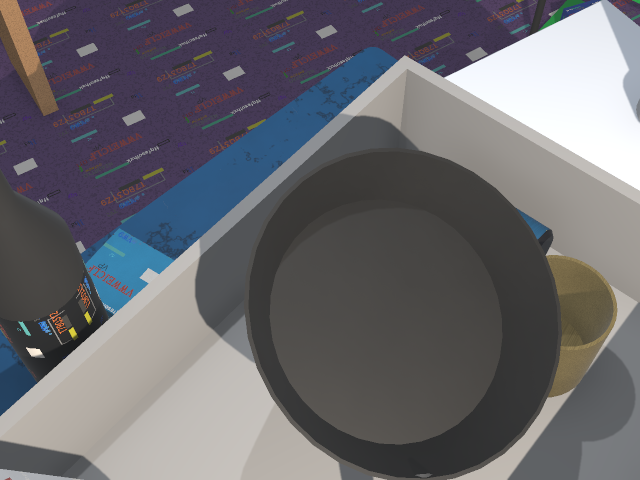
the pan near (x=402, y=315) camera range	64 cm
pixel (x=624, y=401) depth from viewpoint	72 cm
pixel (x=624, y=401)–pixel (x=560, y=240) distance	16 cm
